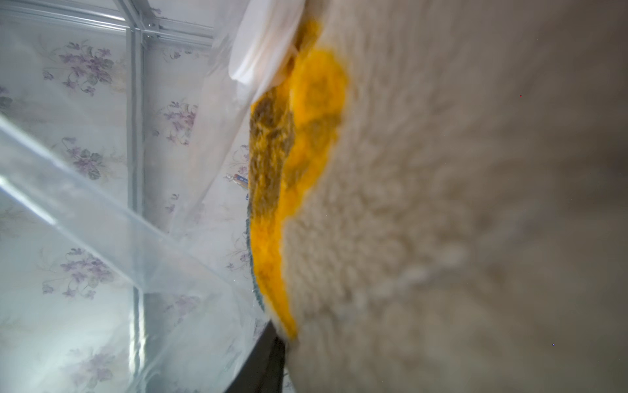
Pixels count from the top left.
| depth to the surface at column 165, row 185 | 57 centimetres |
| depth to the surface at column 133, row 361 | 51 centimetres |
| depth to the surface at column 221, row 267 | 60 centimetres |
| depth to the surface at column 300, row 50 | 7 centimetres |
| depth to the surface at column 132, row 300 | 52 centimetres |
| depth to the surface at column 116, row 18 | 52 centimetres |
